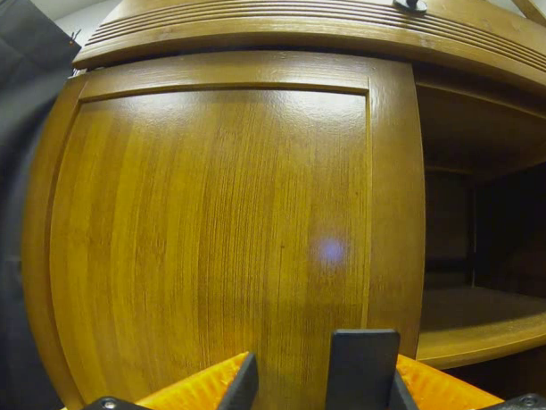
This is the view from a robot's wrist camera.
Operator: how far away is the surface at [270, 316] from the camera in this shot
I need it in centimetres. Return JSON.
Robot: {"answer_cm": 14.6}
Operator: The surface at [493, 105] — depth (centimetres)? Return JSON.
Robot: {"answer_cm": 16.7}
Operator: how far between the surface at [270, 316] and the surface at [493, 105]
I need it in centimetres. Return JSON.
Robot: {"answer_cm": 24.3}
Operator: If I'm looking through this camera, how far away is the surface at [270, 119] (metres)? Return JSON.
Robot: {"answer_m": 0.162}
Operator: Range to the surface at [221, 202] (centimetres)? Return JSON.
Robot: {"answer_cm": 15.7}
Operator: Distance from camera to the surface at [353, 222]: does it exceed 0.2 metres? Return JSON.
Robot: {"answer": false}
